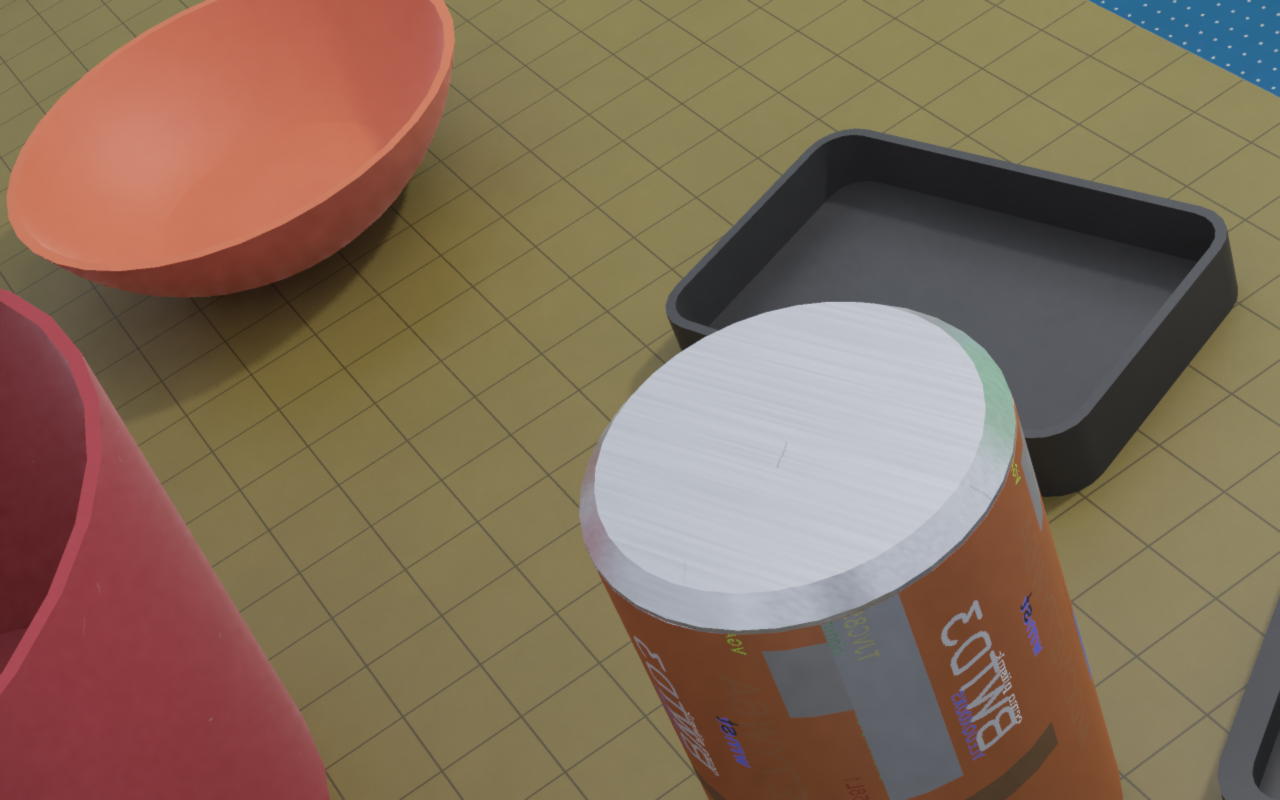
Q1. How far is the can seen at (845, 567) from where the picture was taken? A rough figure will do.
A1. about 335mm

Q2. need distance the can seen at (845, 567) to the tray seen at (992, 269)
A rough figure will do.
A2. about 220mm

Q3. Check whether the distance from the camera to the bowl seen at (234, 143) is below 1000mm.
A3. yes

